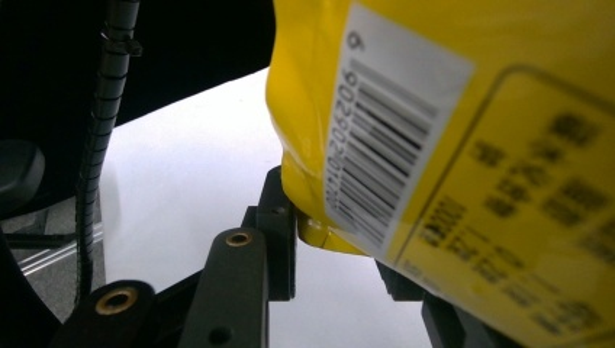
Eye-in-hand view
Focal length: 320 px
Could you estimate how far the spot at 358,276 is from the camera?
21.1 cm.

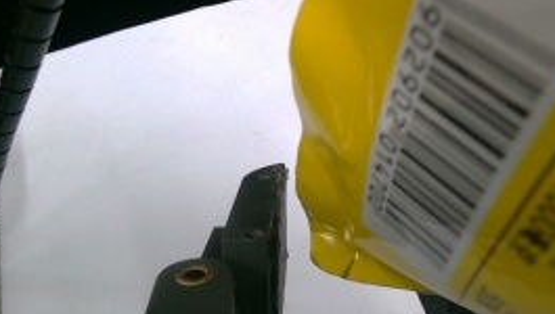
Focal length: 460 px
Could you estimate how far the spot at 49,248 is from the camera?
25.5 cm.

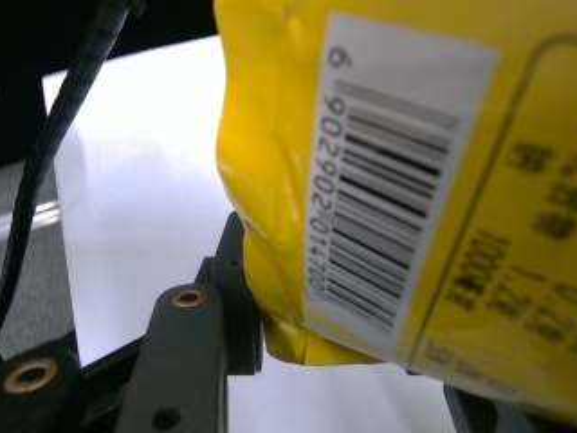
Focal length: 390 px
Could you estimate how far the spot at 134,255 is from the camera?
22.8 cm.

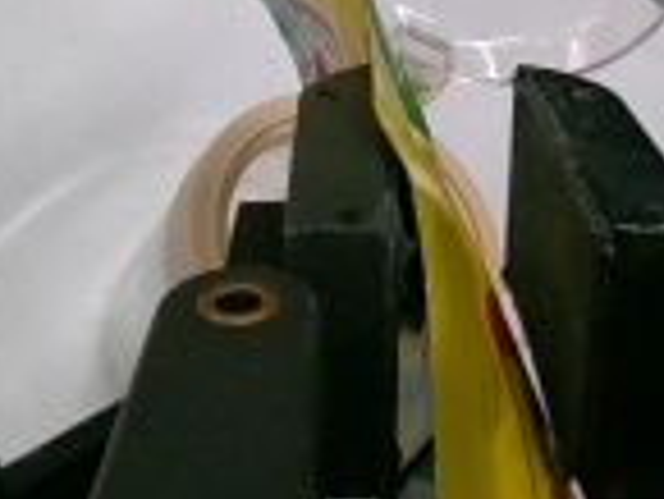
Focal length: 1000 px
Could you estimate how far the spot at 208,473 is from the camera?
6.0 cm.

